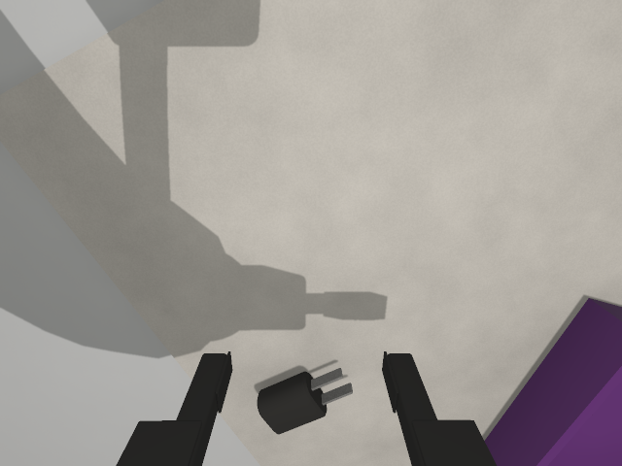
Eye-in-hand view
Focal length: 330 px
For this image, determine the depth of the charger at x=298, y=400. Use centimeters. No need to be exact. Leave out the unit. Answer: 18
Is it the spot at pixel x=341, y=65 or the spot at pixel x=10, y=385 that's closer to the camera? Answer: spot at pixel x=341, y=65
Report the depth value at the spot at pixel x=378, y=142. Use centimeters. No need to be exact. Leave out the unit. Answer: 14
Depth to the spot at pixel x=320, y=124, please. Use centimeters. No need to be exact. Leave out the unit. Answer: 14
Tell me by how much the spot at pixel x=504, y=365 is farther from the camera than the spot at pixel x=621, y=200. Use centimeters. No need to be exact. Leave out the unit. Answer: 4
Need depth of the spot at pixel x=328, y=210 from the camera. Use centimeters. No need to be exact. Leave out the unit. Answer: 15
